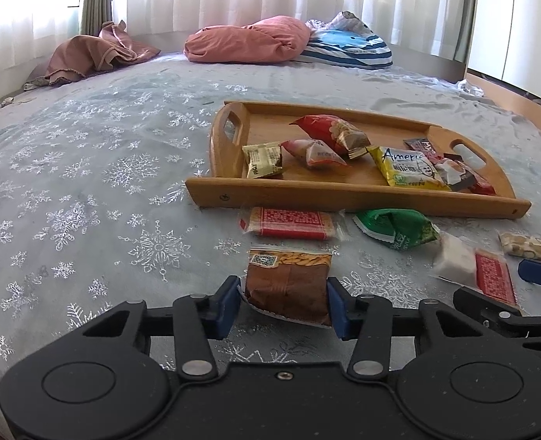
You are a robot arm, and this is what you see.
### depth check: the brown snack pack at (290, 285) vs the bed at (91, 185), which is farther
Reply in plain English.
Between the brown snack pack at (290, 285) and the bed at (91, 185), the object deeper in the scene is the bed.

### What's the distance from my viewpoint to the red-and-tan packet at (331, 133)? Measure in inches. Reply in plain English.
The red-and-tan packet at (331, 133) is at a depth of 12.1 in.

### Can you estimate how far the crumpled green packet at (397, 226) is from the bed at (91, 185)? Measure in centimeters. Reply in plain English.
Between the bed at (91, 185) and the crumpled green packet at (397, 226), the distance is 28.0 cm.

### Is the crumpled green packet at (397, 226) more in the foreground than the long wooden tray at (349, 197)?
Yes.

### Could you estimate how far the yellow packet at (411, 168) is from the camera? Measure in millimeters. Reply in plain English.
The range from the camera to the yellow packet at (411, 168) is 281 mm.

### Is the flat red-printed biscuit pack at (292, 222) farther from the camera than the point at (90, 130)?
No.

